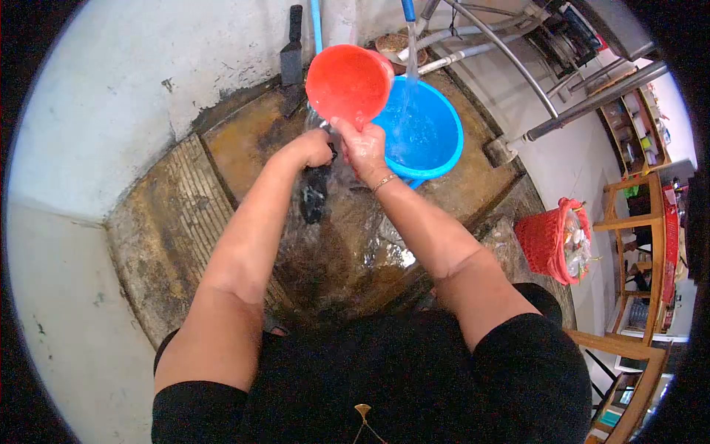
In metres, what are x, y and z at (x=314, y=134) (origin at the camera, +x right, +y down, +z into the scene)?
(-0.066, -0.145, 0.332)

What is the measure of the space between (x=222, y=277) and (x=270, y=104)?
64.3 centimetres

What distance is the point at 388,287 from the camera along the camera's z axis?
68.6 centimetres

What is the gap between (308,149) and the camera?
0.312 metres

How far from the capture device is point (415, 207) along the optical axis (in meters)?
0.321

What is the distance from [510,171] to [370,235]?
0.660 metres

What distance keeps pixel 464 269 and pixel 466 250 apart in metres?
0.028

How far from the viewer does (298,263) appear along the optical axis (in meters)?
0.647

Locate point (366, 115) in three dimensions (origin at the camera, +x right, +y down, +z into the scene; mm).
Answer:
(16, -183, 340)

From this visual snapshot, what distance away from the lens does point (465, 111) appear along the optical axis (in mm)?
773

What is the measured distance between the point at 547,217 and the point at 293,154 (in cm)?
70.8

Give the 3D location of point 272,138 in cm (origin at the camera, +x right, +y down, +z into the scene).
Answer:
(-27.0, -28.5, 66.0)

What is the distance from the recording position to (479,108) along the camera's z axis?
2.477 feet

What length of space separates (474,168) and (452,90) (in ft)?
1.181

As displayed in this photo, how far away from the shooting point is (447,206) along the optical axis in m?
0.748

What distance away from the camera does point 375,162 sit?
0.349 m

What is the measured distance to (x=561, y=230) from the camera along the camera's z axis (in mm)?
436
